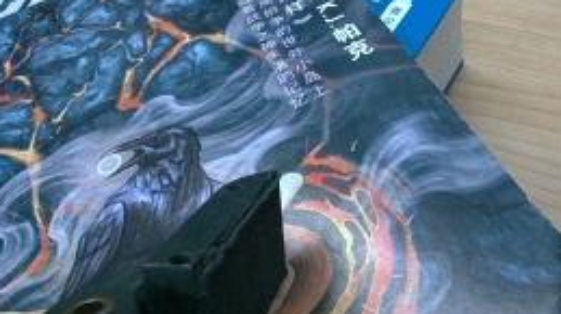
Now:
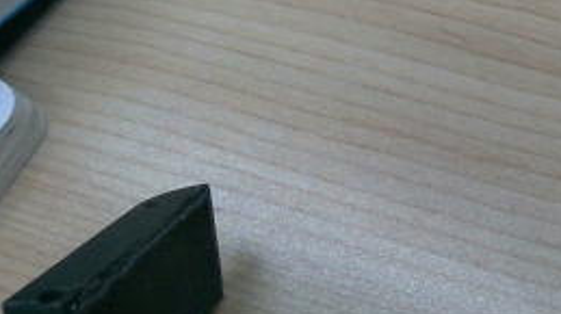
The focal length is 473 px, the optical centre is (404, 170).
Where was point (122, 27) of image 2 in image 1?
hidden
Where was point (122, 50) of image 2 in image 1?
hidden
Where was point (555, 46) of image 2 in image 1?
out of view
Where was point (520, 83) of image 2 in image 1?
out of view
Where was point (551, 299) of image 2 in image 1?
out of view
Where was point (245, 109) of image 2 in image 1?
out of view
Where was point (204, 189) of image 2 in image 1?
on the gripper
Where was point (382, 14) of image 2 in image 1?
out of view
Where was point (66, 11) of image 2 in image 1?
hidden
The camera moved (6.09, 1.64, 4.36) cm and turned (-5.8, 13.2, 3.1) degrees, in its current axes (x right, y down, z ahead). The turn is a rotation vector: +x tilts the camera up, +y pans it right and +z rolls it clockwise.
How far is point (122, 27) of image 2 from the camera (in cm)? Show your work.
Same point in image 1: hidden, so can't triangulate
Depth ≈ 12.7 cm
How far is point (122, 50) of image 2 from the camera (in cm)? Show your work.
Same point in image 1: hidden, so can't triangulate
Depth ≈ 12.4 cm
